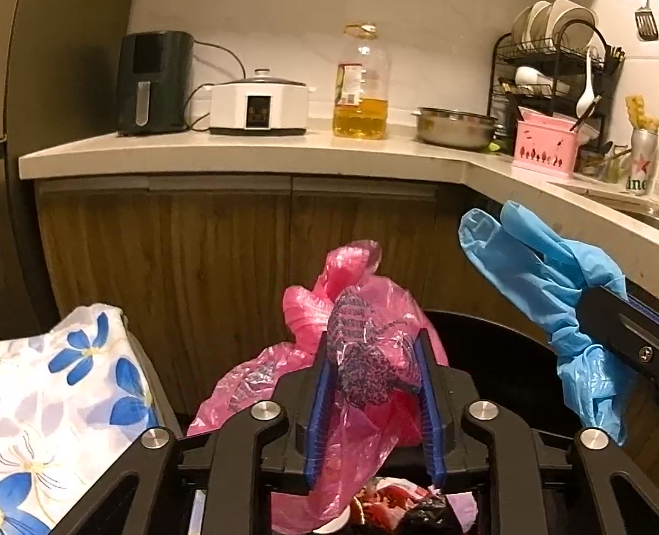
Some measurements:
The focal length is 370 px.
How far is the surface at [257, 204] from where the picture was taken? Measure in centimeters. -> 69
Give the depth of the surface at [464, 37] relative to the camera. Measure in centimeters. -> 106
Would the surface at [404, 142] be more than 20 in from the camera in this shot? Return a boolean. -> True
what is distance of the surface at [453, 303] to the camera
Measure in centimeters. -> 77
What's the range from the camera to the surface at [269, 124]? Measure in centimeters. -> 85
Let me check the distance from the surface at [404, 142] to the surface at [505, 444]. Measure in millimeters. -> 961
